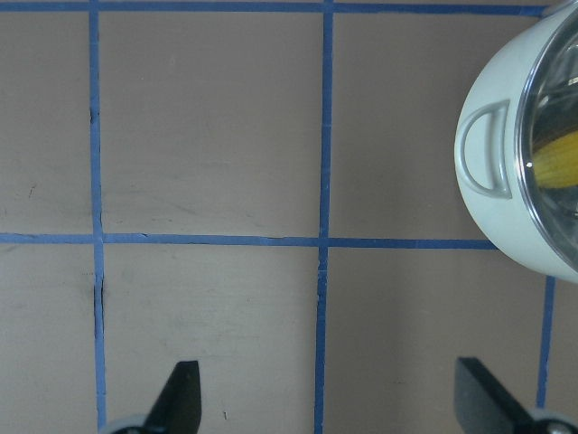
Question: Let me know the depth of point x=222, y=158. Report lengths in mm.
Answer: 431 millimetres

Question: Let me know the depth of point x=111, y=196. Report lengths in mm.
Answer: 436 millimetres

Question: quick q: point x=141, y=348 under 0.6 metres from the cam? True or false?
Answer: True

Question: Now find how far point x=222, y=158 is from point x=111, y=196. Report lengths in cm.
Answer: 12.3 centimetres

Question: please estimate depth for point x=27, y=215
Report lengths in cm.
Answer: 43.9 centimetres

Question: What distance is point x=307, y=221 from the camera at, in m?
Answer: 0.435 metres

